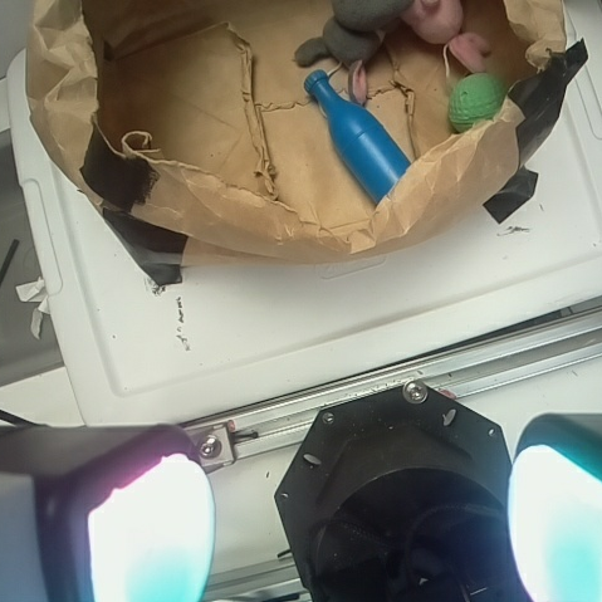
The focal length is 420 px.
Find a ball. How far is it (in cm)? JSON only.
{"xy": [476, 99], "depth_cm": 25.9}
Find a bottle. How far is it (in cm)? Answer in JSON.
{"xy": [357, 135], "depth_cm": 26.9}
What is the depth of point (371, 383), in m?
0.290
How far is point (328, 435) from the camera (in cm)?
28.1
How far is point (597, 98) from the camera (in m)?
0.305
